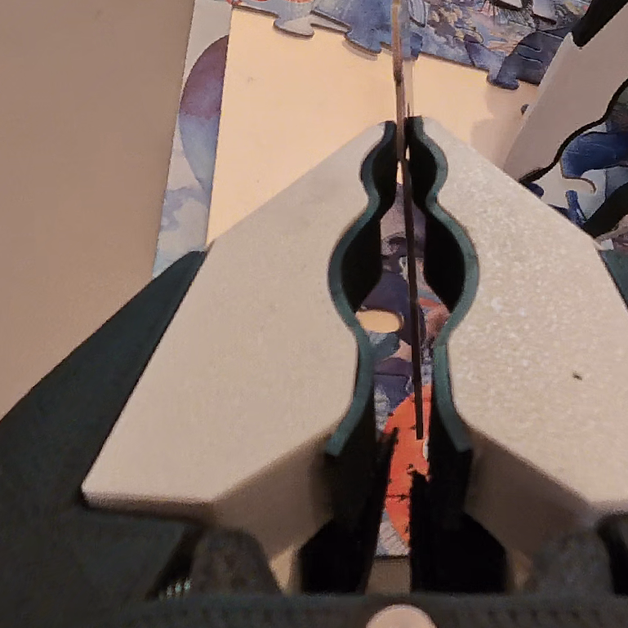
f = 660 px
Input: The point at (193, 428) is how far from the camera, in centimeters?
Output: 7.6 centimeters.
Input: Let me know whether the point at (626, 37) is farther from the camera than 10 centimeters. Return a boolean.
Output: True
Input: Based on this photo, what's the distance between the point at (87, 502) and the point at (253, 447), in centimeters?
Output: 1.6 centimeters.
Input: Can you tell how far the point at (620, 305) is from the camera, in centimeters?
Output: 8.2 centimeters.
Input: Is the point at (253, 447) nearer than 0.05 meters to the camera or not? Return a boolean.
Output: False
